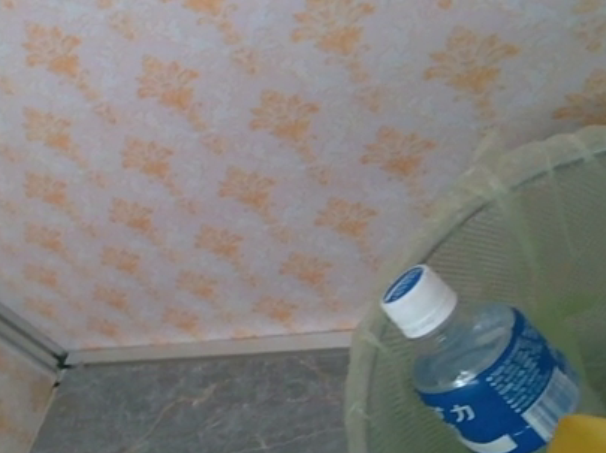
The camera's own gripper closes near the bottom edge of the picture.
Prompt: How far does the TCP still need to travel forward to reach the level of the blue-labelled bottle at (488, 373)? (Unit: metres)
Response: 0.136 metres

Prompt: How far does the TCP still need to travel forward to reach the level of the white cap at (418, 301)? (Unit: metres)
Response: 0.159 metres

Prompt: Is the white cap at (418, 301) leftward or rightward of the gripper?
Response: right

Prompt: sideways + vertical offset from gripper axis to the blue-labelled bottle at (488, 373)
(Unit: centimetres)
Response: right: 10.5 centimetres; down: 10.2 centimetres

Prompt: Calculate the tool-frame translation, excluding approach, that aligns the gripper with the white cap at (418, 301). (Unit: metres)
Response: right: 0.076 metres; down: 0.079 metres

